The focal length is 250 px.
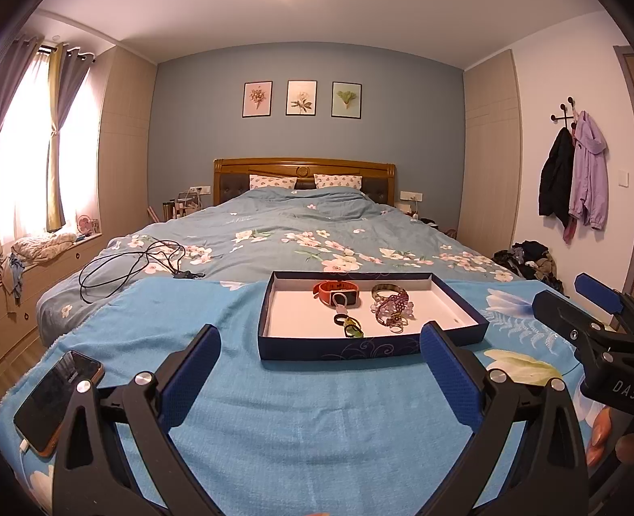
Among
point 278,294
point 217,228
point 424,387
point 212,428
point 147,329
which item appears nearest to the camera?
point 212,428

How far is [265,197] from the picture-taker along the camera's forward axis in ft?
6.63

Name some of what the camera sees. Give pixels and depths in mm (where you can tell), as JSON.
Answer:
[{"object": "blue blanket", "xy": [277, 406], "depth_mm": 196}, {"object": "phone", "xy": [58, 402]}, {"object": "orange band", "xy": [337, 293]}, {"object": "tray", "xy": [372, 349], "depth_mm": 261}, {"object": "purple bead string", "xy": [392, 309]}, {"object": "black cable", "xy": [131, 265]}]

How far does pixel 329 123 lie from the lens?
220.6 cm

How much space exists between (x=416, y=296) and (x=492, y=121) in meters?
2.43

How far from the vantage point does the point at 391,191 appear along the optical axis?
7.626ft

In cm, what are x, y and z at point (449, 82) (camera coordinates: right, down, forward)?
(150.3, -199.1, 199.8)

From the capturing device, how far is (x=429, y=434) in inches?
6.27

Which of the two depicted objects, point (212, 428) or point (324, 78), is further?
point (324, 78)

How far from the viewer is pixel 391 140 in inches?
88.93

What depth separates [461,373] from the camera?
68mm

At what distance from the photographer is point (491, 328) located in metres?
0.31

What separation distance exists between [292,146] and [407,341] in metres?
2.37

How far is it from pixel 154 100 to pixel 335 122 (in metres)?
2.17

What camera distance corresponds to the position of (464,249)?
106.9 centimetres

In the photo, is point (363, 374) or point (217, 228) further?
point (217, 228)

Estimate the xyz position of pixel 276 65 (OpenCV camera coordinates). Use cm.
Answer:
(-43.2, -198.2, 198.5)

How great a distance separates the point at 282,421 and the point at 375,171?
2401 mm
